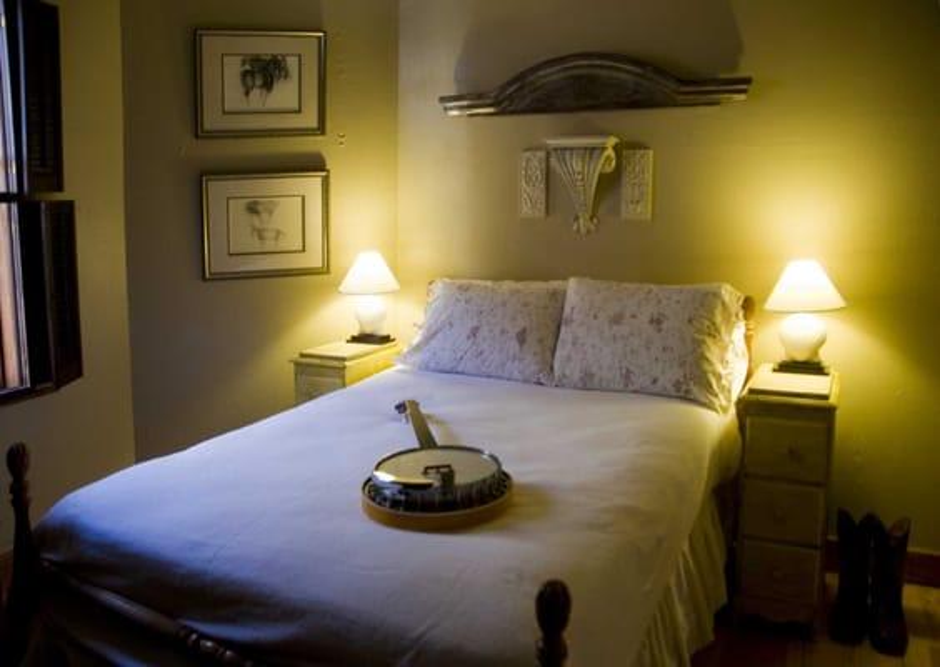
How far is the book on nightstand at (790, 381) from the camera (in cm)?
275.8
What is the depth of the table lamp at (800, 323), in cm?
288.7
